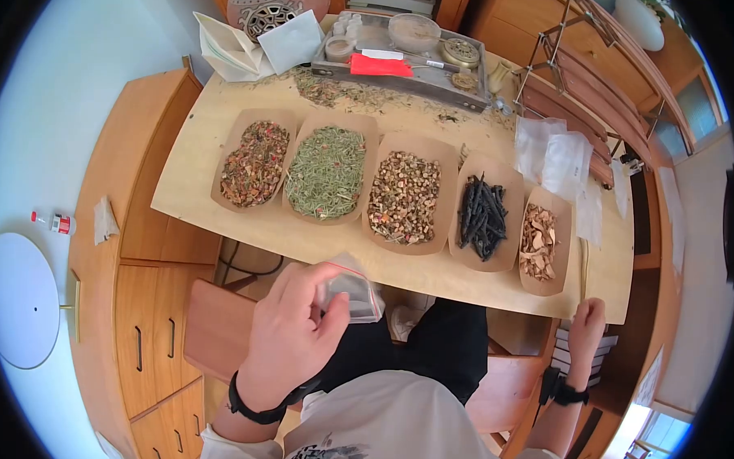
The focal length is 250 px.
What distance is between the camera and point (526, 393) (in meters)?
0.555

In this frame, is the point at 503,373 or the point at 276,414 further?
the point at 503,373

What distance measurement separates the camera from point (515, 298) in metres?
0.347

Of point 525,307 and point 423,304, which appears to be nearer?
point 525,307

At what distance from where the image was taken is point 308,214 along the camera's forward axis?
0.332 m

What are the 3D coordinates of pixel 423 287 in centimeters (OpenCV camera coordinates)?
(8.1, 8.3, 34.7)

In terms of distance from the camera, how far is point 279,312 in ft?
0.579

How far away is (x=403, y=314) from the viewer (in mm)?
980

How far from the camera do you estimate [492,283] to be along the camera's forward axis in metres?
0.348

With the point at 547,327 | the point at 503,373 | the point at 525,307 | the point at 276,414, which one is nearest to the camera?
the point at 276,414

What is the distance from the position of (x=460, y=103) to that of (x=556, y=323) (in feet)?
3.097

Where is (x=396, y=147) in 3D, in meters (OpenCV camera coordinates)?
(0.046, -0.126, 0.370)

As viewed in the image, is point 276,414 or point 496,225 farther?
point 496,225

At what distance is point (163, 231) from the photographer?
611 mm

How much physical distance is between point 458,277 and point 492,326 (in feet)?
2.643

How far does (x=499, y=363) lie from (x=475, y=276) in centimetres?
46.0

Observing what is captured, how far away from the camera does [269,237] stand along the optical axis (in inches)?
14.04

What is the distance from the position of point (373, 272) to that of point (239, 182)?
0.775ft

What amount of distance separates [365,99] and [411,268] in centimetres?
28.6

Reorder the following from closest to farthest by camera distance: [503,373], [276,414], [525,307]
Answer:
[276,414]
[525,307]
[503,373]

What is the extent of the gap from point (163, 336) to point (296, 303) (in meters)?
0.907

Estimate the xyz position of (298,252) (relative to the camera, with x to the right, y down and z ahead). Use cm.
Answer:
(-9.8, 3.3, 35.0)

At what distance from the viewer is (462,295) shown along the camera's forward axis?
13.63 inches
